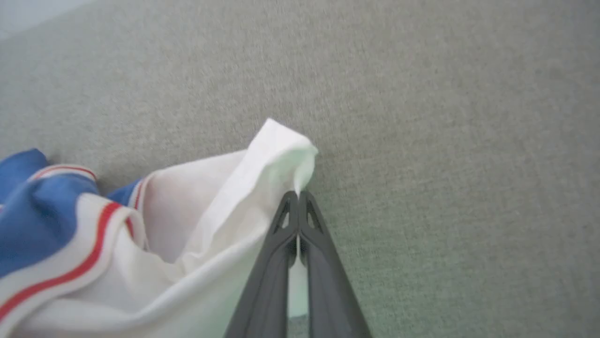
### How far from the camera would you say the spot at pixel (393, 134) is? Tell me briefly.
Its depth is about 140 mm.

### how far away is the spot at pixel (94, 176) from the camera in this shot
Tell me briefly.
I'd estimate 156 mm.

### Give me the depth of the spot at pixel (512, 127). Tell me briefly.
Maybe 130 mm.

### The spot at pixel (403, 234) and the spot at pixel (503, 31): how much farther off is the second one? Tell me briefly.
The spot at pixel (503, 31) is 29 mm farther back.

